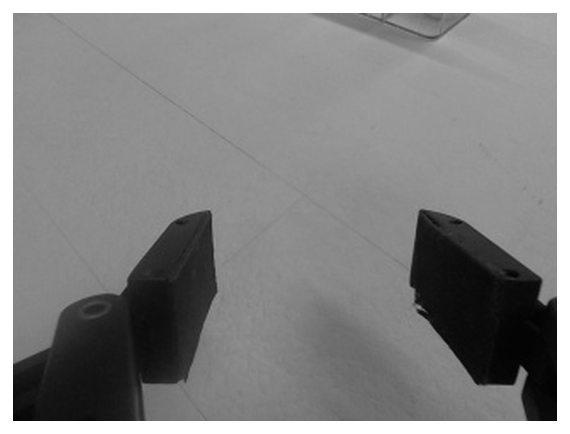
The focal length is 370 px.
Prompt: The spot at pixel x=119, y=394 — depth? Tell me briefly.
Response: Roughly 1.9 inches.

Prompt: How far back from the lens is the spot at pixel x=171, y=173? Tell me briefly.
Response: The spot at pixel x=171, y=173 sits about 7.5 inches away.

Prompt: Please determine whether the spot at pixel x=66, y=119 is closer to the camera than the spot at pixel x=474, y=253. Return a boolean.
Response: false

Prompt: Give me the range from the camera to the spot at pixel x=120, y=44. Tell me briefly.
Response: The depth is 10.5 inches.

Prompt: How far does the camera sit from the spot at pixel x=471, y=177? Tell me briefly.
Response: That's 7.3 inches.

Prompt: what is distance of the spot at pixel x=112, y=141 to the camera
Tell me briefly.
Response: That's 8.1 inches.

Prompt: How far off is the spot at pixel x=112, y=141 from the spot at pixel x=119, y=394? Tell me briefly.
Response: About 7.3 inches apart.

